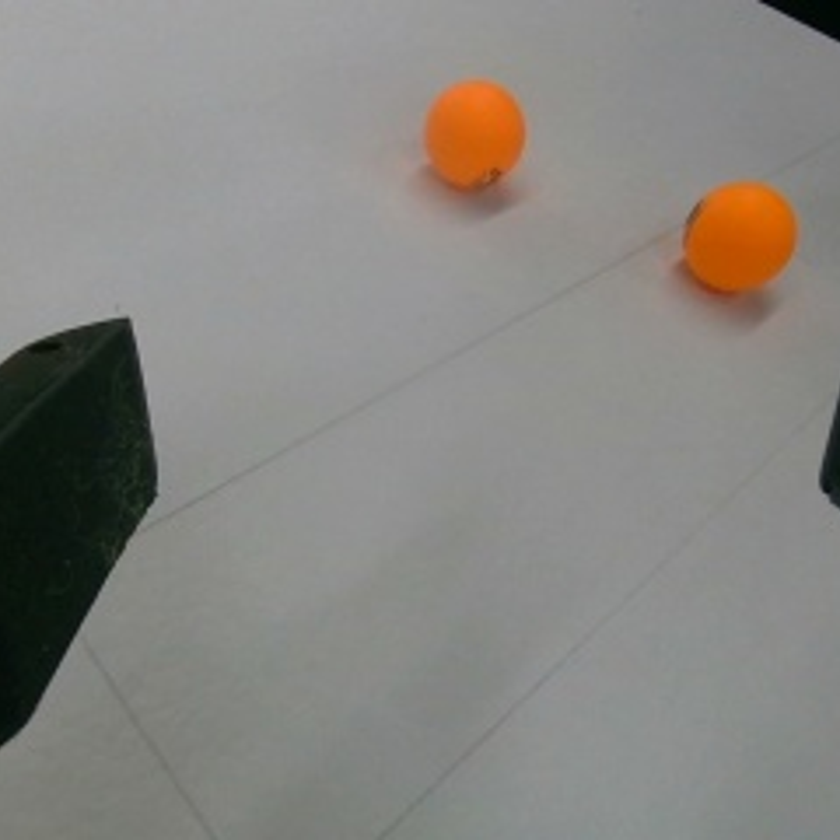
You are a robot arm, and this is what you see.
Looking at the orange ball at (474, 120), how wide is it?
=> roughly 4 centimeters
